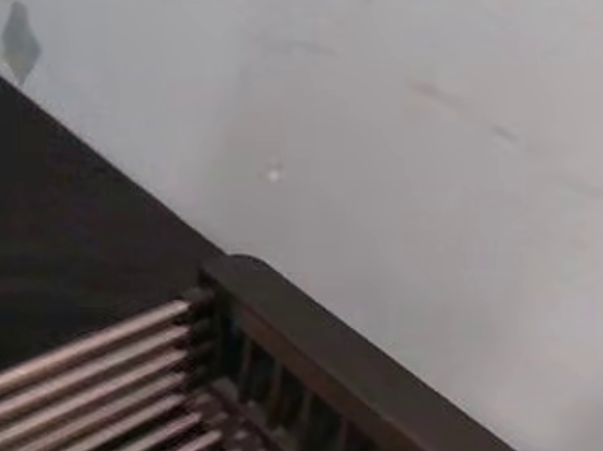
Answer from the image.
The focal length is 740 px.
Operator: The spot at x=305, y=328 vs the spot at x=359, y=79: is the first one nearer the camera? Reply YES or NO.
Robot: YES.
Operator: I'd like the distance from the camera to the spot at x=228, y=220. Measure in mm. Digits only.
Robot: 560
Operator: Report the depth value at the spot at x=385, y=343. Measure in mm. Digits only.
Robot: 464
Operator: is the spot at x=81, y=142 nearer to camera compared to the spot at x=566, y=437
Reply YES or NO.
Robot: NO.
Operator: Find the distance between the spot at x=372, y=196 and the camera. Measure in mm. Digits only.
Robot: 442
